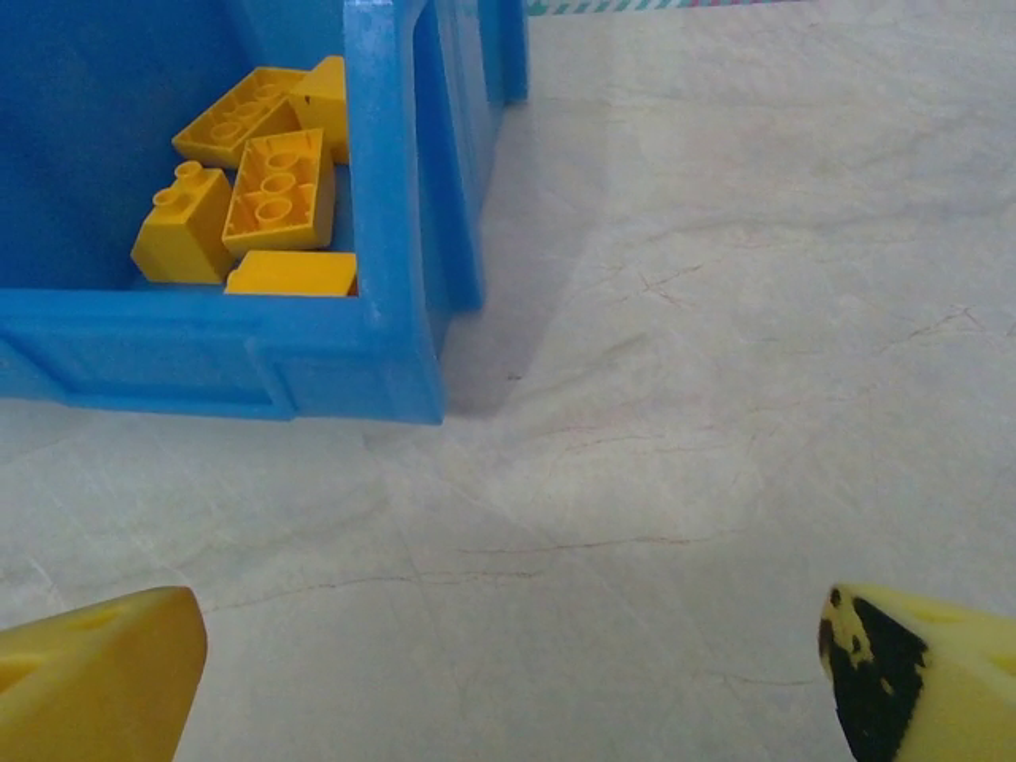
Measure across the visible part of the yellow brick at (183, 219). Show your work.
Real size ≈ 4.2 cm
Edges: (183, 164), (183, 281)
Size in the image = 281 − 164 = 117 px
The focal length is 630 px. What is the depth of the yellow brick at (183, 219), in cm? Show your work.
Depth = focal length × real size / size in the image = 630 × 4.2 / 117 = 22.6 cm
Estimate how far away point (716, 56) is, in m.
0.308
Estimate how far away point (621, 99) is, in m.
0.292
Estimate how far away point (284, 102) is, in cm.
26.6
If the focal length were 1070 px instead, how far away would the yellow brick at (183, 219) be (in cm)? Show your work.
Depth = focal length × real size / size in the image = 1070 × 4.2 / 117 = 38.4 cm
